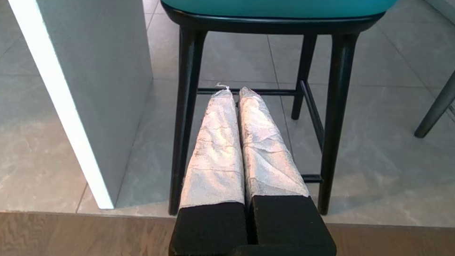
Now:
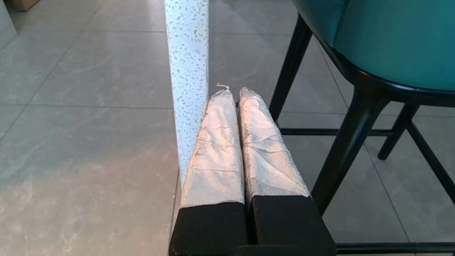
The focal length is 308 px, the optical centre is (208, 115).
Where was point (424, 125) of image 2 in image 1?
hidden
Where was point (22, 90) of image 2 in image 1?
out of view
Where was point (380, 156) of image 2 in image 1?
[293, 117]
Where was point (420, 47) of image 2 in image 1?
out of view
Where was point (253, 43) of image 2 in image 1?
hidden
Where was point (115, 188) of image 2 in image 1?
[50, 140]
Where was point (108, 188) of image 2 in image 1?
[43, 141]
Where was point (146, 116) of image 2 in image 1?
hidden
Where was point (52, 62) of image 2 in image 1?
[13, 38]
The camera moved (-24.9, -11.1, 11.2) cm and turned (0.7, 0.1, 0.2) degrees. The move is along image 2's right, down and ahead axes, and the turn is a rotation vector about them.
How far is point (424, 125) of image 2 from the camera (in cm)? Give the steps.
Match in image 1: hidden, so can't triangulate
Estimated depth: about 108.7 cm
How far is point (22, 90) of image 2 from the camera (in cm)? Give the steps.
Match in image 1: out of view, so can't triangulate
Estimated depth: about 120.1 cm
